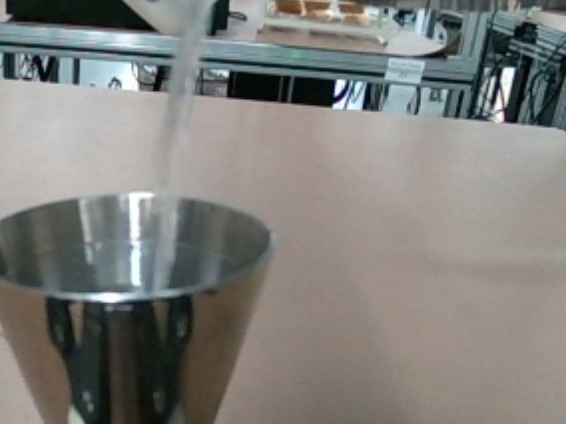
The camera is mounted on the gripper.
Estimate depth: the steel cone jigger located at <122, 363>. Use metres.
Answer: 0.101 m
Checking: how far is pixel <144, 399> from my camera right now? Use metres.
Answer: 0.105 m
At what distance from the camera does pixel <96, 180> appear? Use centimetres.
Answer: 71.0 cm
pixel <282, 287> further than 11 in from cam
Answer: yes
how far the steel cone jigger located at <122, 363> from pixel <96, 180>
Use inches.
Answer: 24.8 in
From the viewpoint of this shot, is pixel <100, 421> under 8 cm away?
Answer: no
